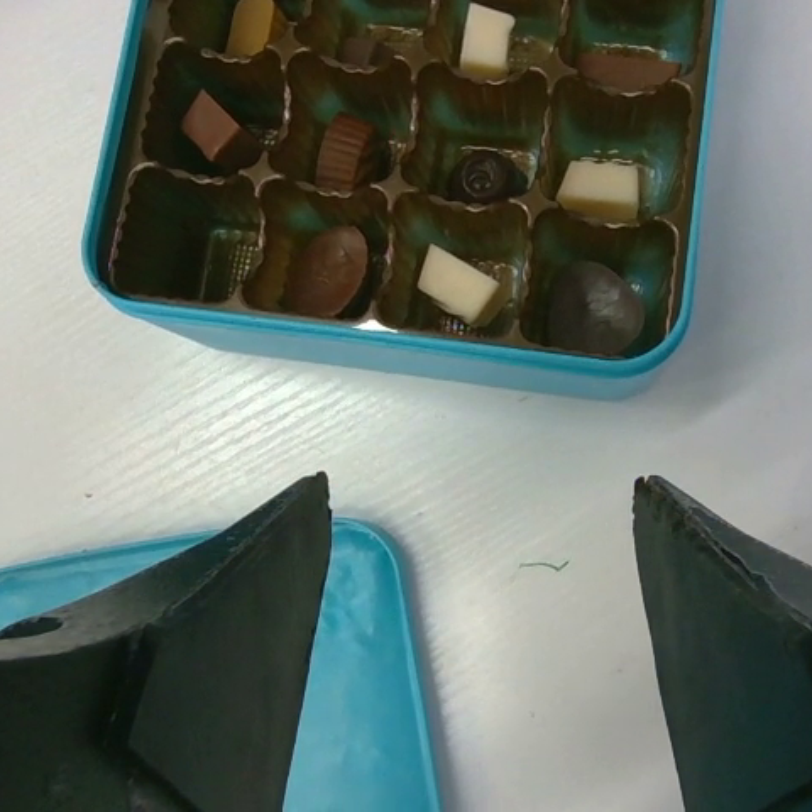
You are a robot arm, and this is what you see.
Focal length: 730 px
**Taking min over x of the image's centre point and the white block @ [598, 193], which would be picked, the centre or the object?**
the centre

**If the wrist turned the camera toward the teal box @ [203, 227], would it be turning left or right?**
left

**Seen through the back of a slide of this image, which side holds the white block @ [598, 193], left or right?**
left

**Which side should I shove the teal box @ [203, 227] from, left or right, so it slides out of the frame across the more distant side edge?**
left

